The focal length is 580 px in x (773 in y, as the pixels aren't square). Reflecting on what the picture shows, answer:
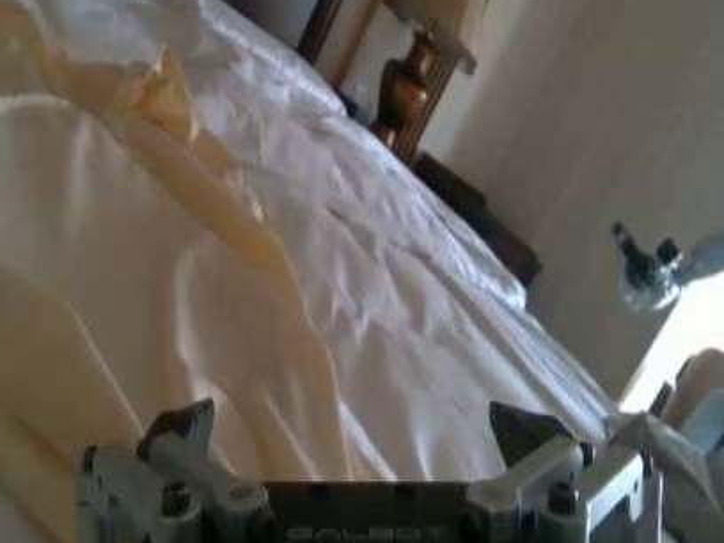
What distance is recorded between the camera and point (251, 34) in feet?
5.232

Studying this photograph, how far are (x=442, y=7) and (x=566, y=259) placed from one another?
1604 millimetres

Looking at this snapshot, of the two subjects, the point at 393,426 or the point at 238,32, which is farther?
the point at 238,32

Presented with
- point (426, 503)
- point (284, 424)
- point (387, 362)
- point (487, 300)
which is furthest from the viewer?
point (487, 300)

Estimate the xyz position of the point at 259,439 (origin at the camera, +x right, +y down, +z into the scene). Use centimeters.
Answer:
(-6.1, 7.4, 34.2)

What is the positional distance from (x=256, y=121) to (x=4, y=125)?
0.482 m

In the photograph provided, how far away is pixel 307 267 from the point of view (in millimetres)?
709

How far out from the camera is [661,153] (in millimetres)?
3221

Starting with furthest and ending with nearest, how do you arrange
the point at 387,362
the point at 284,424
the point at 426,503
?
the point at 387,362 > the point at 284,424 > the point at 426,503

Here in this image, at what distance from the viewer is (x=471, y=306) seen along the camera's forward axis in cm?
116.7

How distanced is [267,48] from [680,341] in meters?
2.720

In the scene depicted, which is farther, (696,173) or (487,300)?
(696,173)

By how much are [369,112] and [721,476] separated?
72.99 inches

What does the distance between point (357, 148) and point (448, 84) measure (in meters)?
1.861

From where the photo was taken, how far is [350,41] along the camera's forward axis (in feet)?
7.815

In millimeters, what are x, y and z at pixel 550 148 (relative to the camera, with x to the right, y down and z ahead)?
(1123, -559, 3518)

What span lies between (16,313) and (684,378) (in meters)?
3.683

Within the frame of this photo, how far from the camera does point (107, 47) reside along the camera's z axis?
698mm

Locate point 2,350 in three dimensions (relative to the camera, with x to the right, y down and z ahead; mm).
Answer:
(-179, 30, 274)

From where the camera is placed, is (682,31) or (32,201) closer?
(32,201)

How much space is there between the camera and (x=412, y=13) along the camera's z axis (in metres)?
2.322

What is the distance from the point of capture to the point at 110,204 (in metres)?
0.463

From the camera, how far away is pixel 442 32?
223.1 centimetres
